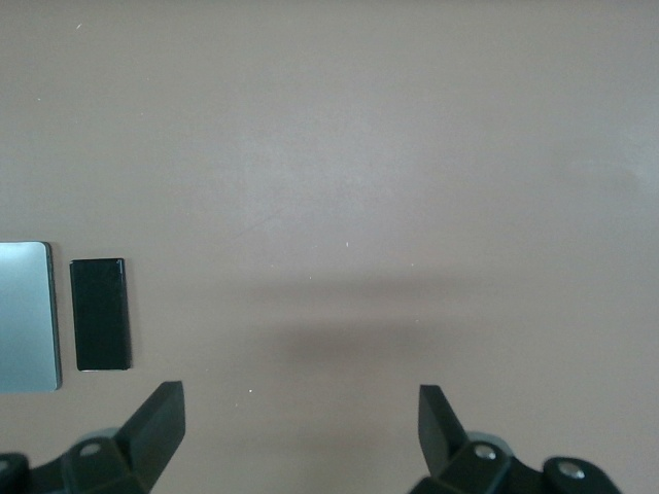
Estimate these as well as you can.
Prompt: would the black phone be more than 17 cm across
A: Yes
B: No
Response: B: No

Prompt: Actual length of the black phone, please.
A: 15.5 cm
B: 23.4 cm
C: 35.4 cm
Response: A: 15.5 cm

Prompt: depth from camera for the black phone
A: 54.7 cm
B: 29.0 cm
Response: A: 54.7 cm

